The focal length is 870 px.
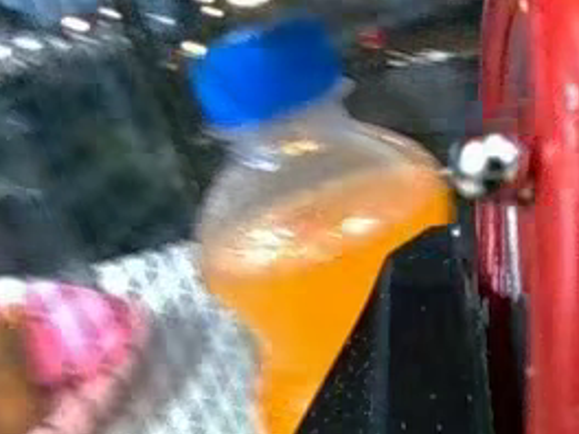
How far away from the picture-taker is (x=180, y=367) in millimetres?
423

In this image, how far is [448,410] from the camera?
0.217 feet

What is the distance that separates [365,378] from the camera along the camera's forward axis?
0.232 feet

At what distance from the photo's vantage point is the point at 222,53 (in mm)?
202

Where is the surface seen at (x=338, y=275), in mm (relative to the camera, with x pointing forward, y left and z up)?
(197, -12, -13)

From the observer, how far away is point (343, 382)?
72 mm

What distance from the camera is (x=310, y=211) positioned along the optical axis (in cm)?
19.4

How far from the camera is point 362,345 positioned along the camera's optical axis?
0.242 feet

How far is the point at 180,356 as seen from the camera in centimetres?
43.3

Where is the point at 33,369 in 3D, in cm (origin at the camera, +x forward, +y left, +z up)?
(41.3, 11.3, -6.9)

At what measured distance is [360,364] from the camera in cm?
7.2

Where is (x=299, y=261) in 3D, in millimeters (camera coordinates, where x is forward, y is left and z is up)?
(197, -3, -10)
